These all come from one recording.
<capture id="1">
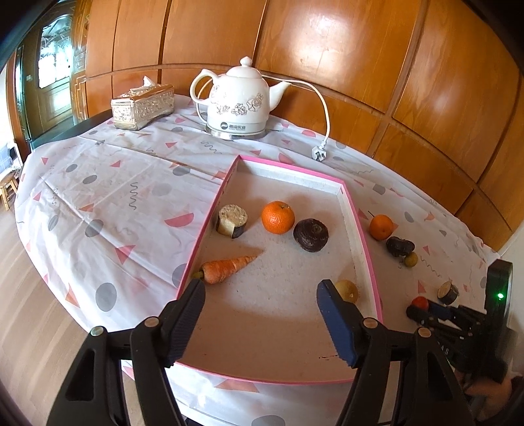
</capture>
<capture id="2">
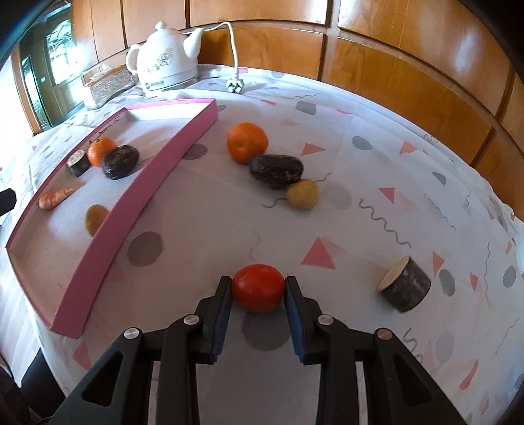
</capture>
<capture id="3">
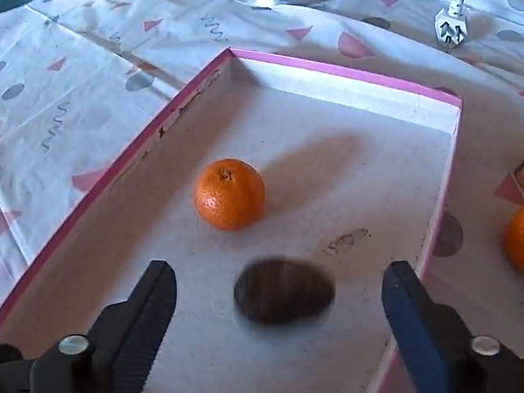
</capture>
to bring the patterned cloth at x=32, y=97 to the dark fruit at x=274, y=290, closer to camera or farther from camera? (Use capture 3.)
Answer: closer
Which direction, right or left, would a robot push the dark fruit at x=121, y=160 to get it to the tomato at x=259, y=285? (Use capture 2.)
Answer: right
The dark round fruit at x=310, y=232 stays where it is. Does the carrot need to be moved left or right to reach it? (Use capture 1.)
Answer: right
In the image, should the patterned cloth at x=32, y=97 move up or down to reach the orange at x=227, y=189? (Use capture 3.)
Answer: down
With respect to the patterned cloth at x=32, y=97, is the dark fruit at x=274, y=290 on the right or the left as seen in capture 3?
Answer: right
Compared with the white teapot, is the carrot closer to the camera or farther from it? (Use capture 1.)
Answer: closer
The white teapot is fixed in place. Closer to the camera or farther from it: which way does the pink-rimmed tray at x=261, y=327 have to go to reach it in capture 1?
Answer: farther
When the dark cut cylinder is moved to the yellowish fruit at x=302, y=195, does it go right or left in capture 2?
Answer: left
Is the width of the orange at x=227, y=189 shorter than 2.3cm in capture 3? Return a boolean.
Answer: false
